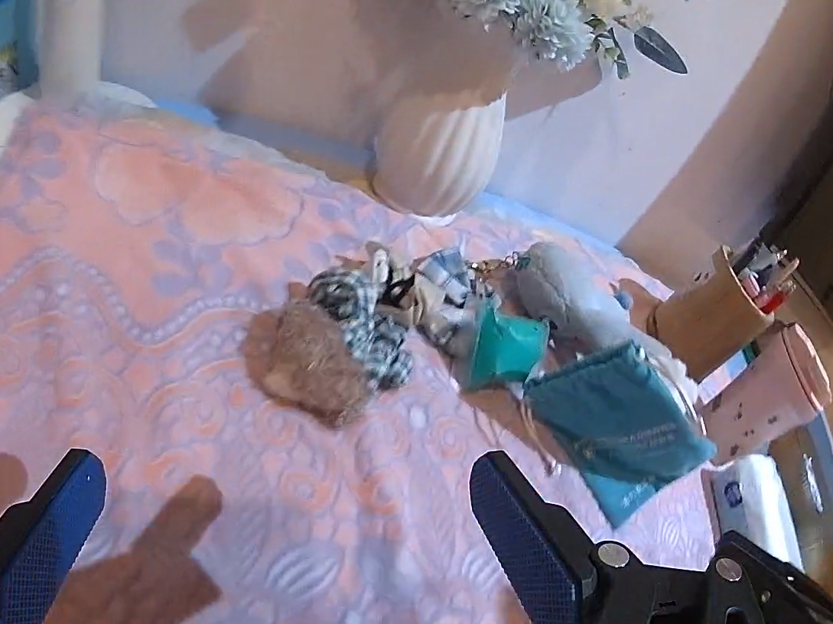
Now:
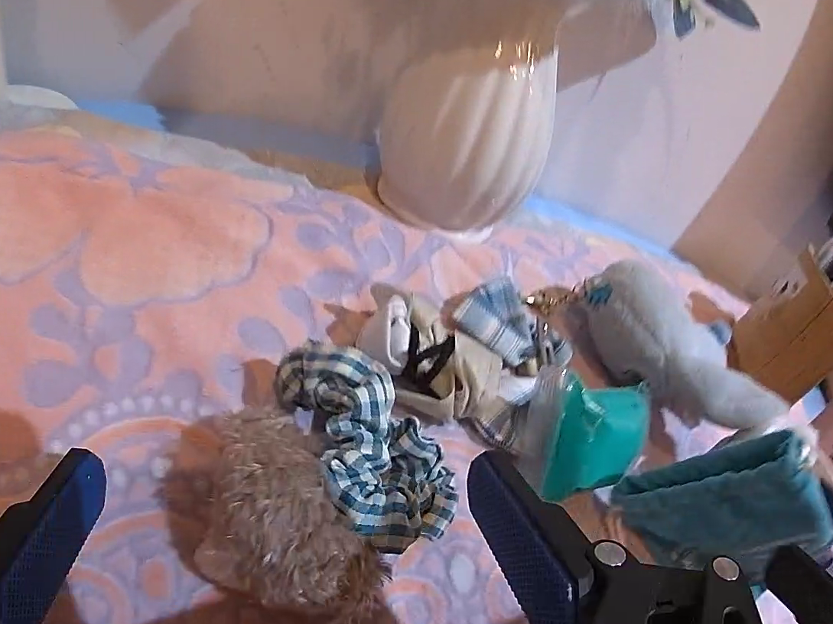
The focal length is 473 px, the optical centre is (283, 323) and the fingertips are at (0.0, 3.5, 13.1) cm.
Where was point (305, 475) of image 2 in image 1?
[329, 328]
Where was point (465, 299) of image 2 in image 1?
[426, 258]
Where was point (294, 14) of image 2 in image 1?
[322, 51]
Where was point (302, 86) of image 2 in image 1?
[323, 103]
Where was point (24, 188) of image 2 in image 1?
[135, 163]
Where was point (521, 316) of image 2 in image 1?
[464, 273]
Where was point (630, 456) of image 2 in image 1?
[533, 361]
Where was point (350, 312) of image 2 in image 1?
[351, 260]
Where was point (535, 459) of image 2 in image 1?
[465, 357]
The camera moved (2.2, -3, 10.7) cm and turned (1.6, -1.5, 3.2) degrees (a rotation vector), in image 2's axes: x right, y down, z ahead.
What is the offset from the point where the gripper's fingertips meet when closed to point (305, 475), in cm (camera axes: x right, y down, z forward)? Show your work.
Same point in image 1: (329, 328)
Lens distortion: small
With the camera's turn undone = (329, 328) rotated by (-1.6, 1.5, -3.2) degrees = (342, 338)
Parallax in y = 338 - 475 = -137 px
Pixels from centre = 338 - 323 = 15 px
Depth = (focal length · move down - pixels from centre · move ahead) / parallax = (473 · (-3) - 15 · 10.7) / (-137) = (-1419 - 160.5) / (-137) = -1579.5 / (-137) = 11.5 cm
Right of the camera ≈ 0.6 cm
Down from the camera ≈ 3.9 cm
Offset = (right, down, depth) - fingertips = (0.6, 3.9, 11.5) - (0.0, 3.5, 13.1) = (0.6, 0.4, -1.6) cm
Between the fingers? yes
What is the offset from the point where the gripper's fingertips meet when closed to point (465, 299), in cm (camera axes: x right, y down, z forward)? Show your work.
Same point in image 1: (426, 258)
Lens distortion: too large to triangulate
Depth by eye ≈ 19.7 cm
Right of the camera ≈ 8.0 cm
Down from the camera ≈ -1.0 cm
Offset = (right, down, depth) - fingertips = (8.0, -1.0, 19.7) - (0.0, 3.5, 13.1) = (8.0, -4.5, 6.6) cm
Between the fingers? no
